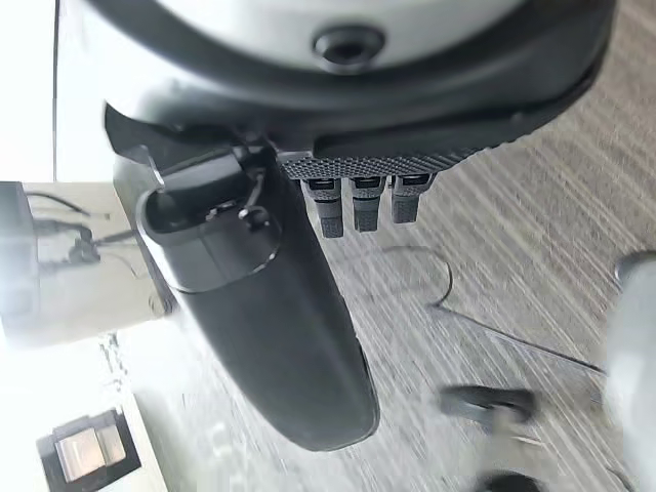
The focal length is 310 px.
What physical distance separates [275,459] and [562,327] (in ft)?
3.733

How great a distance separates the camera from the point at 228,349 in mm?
81

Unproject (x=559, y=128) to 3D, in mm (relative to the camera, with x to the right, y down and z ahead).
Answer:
(406, -225, 537)

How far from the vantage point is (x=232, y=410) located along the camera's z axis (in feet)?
4.772

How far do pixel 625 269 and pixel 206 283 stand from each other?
663 millimetres

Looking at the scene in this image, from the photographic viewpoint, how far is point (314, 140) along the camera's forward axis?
0.066 metres

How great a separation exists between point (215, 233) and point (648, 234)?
66.4 centimetres

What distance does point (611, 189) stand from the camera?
50.0 cm

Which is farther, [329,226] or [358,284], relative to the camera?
[358,284]

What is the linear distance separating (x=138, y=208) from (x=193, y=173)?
16mm

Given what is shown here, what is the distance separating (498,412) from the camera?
1.906 ft

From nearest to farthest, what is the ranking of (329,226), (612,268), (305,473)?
(329,226)
(612,268)
(305,473)

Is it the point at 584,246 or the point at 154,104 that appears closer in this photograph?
the point at 154,104

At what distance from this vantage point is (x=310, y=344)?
8.0 cm

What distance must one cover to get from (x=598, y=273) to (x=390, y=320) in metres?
0.424

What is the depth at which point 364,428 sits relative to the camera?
0.319 feet

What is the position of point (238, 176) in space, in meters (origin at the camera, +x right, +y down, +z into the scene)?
(-0.020, -0.018, 0.070)

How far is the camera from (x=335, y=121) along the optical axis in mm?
59

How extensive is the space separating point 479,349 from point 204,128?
2.340ft

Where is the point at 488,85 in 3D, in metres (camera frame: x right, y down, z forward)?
(0.027, -0.029, 0.052)

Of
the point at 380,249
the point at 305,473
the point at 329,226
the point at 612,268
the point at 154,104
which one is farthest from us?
the point at 305,473

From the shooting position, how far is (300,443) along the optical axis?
9.5cm

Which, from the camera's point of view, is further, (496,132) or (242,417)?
(242,417)
